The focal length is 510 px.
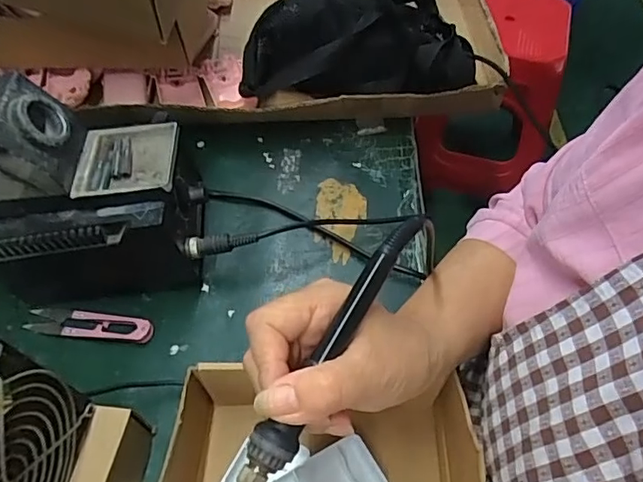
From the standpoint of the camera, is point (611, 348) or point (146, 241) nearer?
point (611, 348)

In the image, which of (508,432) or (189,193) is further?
(189,193)

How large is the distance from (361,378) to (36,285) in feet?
1.053

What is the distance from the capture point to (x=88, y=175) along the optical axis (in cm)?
40.6

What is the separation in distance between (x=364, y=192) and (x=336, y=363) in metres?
0.301

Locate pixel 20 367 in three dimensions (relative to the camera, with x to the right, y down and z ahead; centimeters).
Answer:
(-15.2, 6.5, 28.2)

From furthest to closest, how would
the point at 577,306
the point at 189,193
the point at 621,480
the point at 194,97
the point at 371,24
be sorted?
the point at 194,97
the point at 371,24
the point at 189,193
the point at 577,306
the point at 621,480

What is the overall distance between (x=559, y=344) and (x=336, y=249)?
25.0 centimetres

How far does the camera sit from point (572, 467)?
0.234 m

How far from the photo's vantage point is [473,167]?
1.294 metres

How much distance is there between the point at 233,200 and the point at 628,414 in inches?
15.49

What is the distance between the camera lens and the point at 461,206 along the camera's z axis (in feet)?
4.591

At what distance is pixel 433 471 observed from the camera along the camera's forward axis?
1.196 feet

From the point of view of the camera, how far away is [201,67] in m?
0.622

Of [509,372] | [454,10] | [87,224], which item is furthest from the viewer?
[454,10]

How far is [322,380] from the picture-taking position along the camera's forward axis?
23.3 centimetres

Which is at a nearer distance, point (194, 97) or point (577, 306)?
point (577, 306)

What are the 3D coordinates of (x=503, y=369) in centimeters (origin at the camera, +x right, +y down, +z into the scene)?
(11.0, 7.7, 29.8)

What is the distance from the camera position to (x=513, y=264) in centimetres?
35.7

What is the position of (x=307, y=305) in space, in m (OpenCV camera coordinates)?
(-0.006, 0.033, 0.261)

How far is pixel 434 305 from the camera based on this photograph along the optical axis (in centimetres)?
32.8

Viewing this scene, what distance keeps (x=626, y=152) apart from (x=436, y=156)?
3.625ft

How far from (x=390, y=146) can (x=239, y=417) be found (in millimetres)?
315
